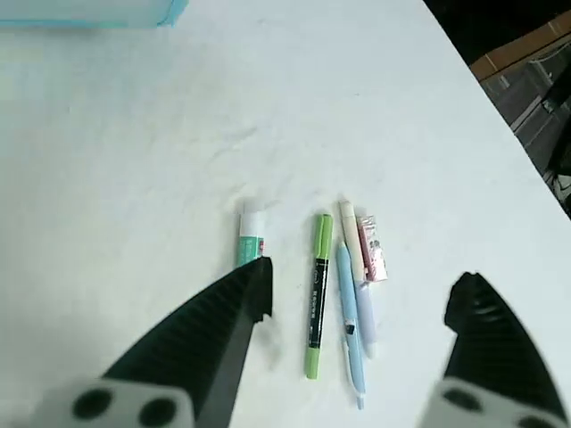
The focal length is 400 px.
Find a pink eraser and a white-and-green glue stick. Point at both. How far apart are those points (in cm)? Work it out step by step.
Pink eraser: at (369, 248), depth ≈ 35.6 cm
White-and-green glue stick: at (250, 238), depth ≈ 32.2 cm
Difference across the image ≈ 10.3 cm
Depth difference = 35.6 - 32.2 = 3.4 cm
Distance = √(difference across the image² + depth difference²) = √(10.3² + 3.4²) = 10.8 cm
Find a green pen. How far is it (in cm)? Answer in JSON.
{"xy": [317, 293], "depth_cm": 33.5}
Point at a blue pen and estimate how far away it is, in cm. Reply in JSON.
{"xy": [351, 330], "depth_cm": 34.7}
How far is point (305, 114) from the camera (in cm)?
36.8
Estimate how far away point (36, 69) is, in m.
0.29
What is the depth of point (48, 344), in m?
0.27
